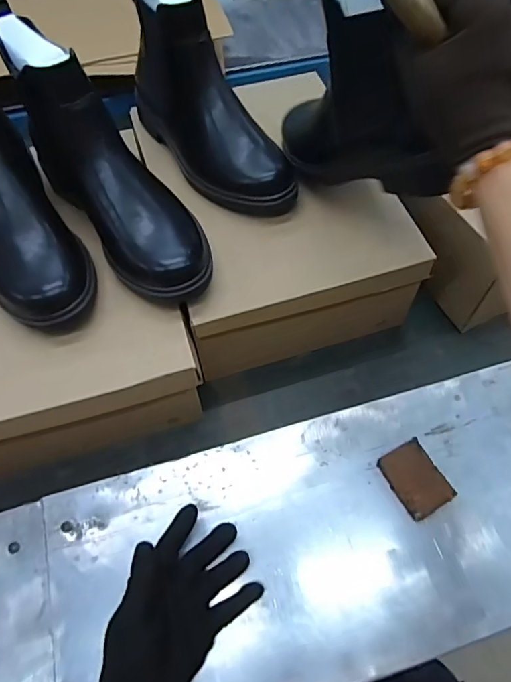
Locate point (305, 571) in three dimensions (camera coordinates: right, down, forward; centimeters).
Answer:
(4.6, 21.0, 45.7)

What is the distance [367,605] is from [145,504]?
224mm

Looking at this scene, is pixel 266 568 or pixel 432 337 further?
pixel 432 337

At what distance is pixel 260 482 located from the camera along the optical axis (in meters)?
0.494

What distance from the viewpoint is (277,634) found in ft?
1.430

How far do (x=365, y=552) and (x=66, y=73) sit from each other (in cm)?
49.0

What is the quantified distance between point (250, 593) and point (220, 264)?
1.001 ft

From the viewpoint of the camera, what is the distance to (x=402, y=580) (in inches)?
17.83

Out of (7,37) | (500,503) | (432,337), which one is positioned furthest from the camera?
(432,337)

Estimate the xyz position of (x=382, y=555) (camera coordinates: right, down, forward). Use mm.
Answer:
(118, 199, 463)

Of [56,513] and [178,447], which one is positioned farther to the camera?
[178,447]

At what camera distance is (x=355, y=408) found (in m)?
0.529

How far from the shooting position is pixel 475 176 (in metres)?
0.296

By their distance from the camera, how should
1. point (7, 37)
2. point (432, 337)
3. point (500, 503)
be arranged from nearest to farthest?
point (7, 37) → point (500, 503) → point (432, 337)

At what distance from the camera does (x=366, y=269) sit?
501 millimetres

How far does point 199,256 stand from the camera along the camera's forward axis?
17.86 inches

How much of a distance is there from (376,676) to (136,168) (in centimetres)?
50.0

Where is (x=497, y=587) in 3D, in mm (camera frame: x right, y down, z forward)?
(219, 223, 449)

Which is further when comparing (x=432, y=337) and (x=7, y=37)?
(x=432, y=337)

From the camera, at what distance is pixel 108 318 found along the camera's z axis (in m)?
0.472

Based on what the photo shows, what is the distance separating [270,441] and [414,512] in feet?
0.510

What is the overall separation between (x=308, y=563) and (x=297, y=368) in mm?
210

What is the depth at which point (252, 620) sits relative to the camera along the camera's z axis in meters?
0.442
